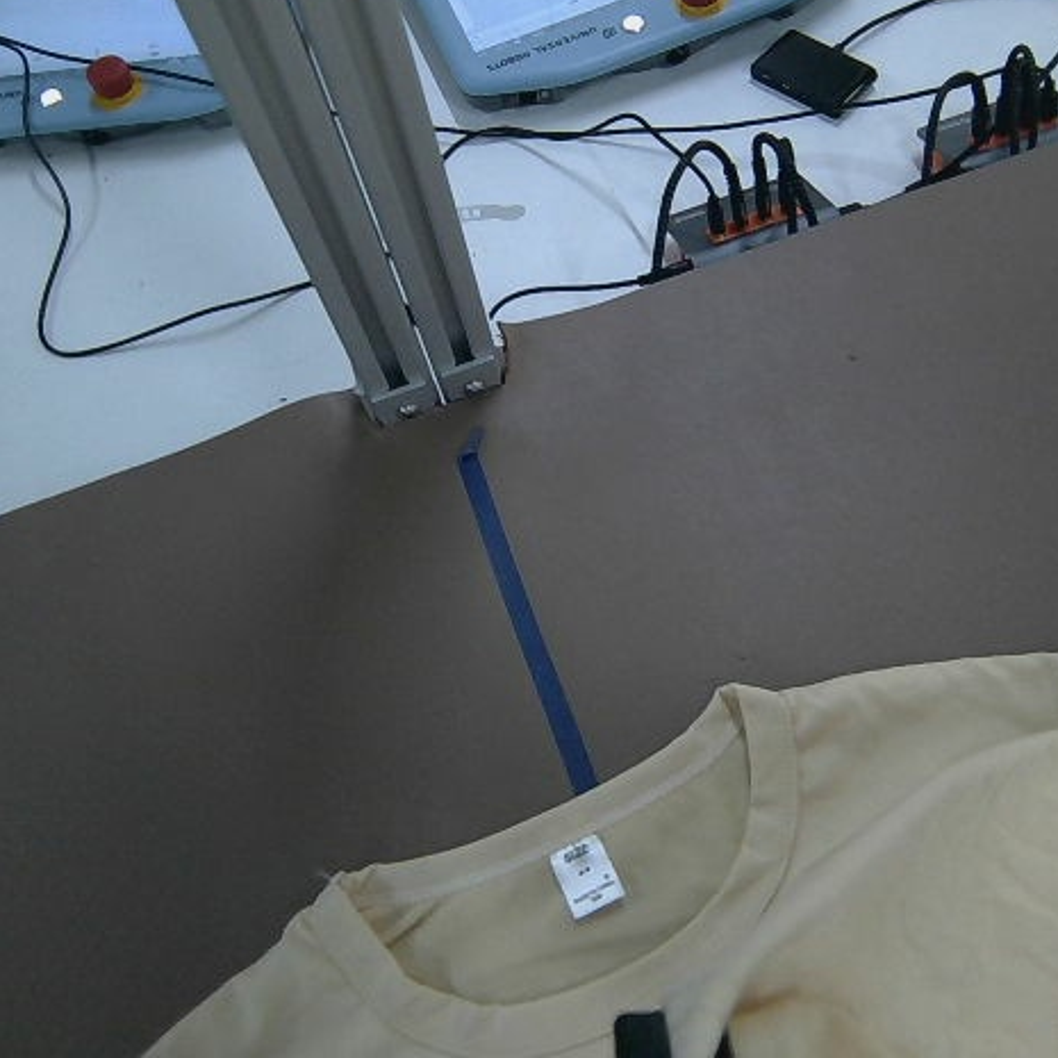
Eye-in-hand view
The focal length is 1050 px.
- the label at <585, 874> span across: 2 centimetres.
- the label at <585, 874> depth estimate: 39 centimetres.
